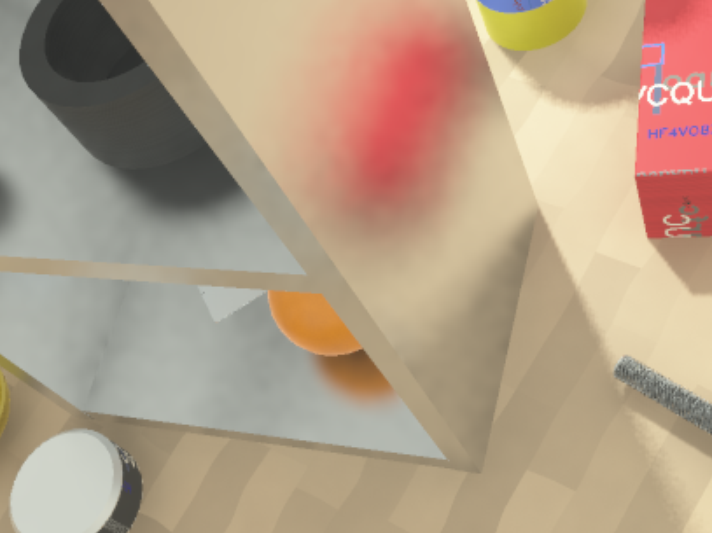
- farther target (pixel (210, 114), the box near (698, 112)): The box near (698, 112).
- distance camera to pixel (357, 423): 66 cm.
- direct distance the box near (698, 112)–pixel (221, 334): 34 cm.
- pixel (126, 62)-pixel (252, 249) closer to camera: Pixel (252, 249).
